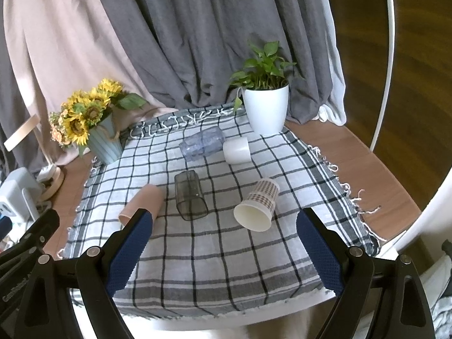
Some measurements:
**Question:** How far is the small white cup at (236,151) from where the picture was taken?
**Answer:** About 19.2 inches.

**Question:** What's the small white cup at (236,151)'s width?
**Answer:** About 2.6 inches.

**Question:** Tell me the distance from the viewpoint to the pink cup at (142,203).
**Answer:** About 15.2 inches.

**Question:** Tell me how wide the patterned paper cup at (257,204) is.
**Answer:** About 2.4 inches.

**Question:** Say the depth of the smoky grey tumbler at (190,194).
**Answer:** About 17.3 inches.

